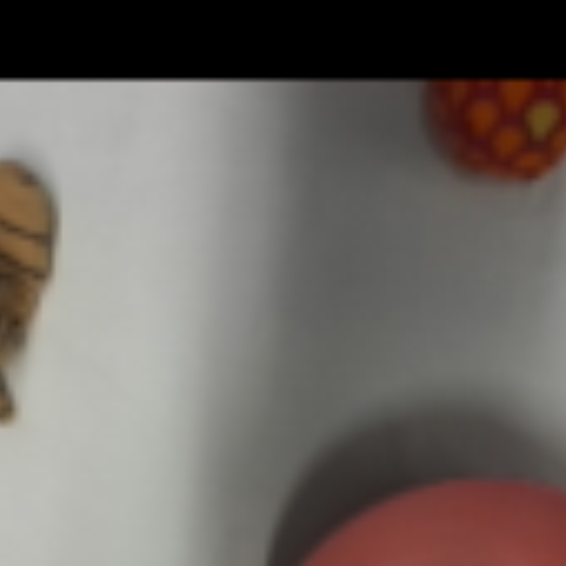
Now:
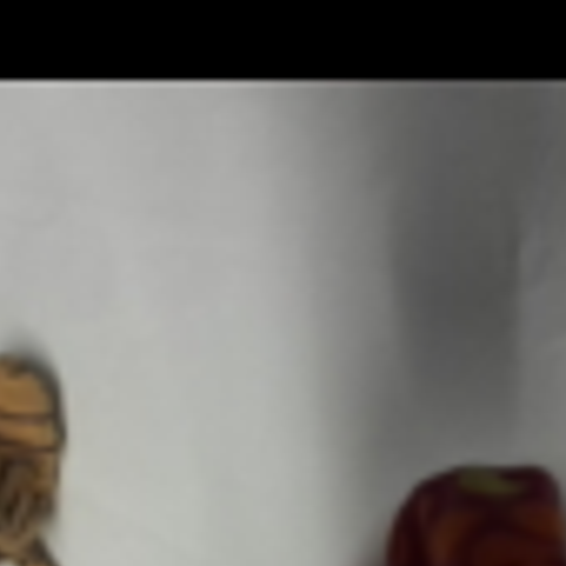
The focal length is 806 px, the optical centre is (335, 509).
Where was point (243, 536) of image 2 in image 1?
[218, 405]
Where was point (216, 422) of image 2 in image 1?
[214, 285]
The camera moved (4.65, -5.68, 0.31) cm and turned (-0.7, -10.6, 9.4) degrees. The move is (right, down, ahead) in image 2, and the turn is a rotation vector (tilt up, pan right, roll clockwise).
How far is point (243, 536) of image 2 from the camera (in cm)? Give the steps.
In image 1: (218, 405)
Lens distortion: small
Corrected for the turn = (218, 405) rotated by (0.7, 10.6, -9.4) degrees = (351, 404)
Shift in y = 404 - 536 = -132 px
Pixels from centre = 404 - 509 = -105 px
Depth = (focal length · move down - pixels from centre · move ahead) / shift = (806 · (-5.68) - (-105) · 0.31) / (-132) = (-4578.08 - (-32.55)) / (-132) = -4545.53 / (-132) = 34.4 cm
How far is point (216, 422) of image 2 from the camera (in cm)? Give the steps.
In image 1: (214, 285)
Lens distortion: small
Corrected for the turn = (214, 285) rotated by (0.7, 10.6, -9.4) degrees = (328, 288)
Shift in y = 288 - 422 = -134 px
Pixels from centre = 288 - 509 = -221 px
Depth = (focal length · move down - pixels from centre · move ahead) / shift = (806 · (-5.68) - (-221) · 0.31) / (-134) = (-4578.08 - (-68.51)) / (-134) = -4509.57 / (-134) = 33.7 cm
